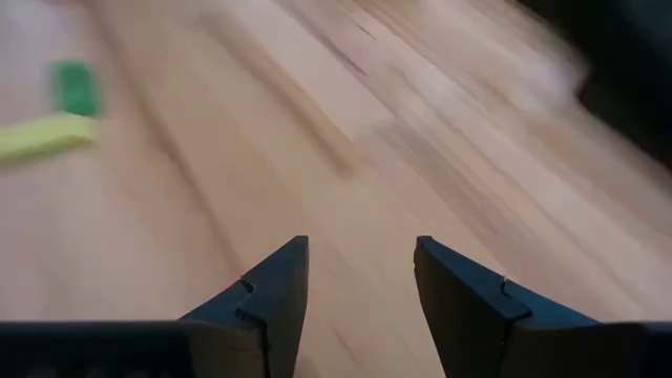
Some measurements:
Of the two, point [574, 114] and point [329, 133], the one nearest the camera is point [329, 133].
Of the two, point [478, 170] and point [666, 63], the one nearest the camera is point [478, 170].
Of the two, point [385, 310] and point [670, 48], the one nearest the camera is point [385, 310].
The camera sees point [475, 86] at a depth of 268 millimeters.
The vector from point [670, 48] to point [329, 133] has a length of 272 millimeters.
